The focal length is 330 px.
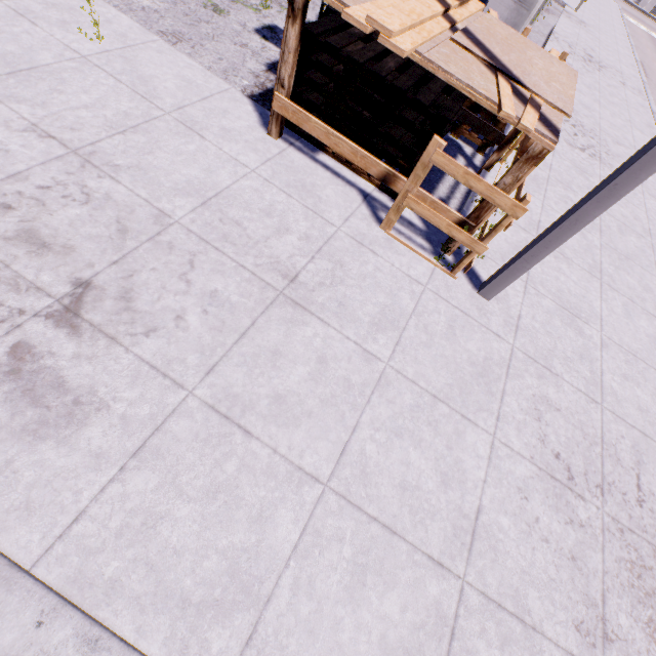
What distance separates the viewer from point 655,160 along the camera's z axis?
8.43ft

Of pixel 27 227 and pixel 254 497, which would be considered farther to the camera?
pixel 27 227

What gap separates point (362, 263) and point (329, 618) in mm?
3109

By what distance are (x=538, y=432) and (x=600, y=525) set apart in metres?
0.91

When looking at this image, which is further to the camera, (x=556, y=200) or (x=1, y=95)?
(x=556, y=200)

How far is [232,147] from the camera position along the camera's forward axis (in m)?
4.05

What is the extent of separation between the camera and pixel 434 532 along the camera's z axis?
2564 mm

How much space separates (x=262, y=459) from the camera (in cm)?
243

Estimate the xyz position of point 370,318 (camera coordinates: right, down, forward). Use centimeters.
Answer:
(44, -10, 341)

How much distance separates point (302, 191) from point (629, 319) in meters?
5.24

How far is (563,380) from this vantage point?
387 centimetres

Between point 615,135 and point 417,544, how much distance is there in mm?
12992

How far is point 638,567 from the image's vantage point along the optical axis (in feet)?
9.77

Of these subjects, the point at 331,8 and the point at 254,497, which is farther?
the point at 331,8

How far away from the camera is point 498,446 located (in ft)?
10.3

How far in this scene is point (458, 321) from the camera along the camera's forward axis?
12.5 ft

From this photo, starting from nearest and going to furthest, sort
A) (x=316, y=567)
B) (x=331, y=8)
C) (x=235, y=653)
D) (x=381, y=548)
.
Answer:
(x=235, y=653) < (x=316, y=567) < (x=381, y=548) < (x=331, y=8)

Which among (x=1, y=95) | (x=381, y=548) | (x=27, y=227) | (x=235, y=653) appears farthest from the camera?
(x=1, y=95)

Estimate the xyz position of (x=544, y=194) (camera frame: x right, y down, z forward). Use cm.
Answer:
(411, -254, 622)

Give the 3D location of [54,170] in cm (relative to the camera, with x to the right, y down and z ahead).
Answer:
(-257, -148, 308)

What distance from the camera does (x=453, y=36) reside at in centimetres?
345

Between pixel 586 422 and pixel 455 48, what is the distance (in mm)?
4293

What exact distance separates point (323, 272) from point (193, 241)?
1325 mm
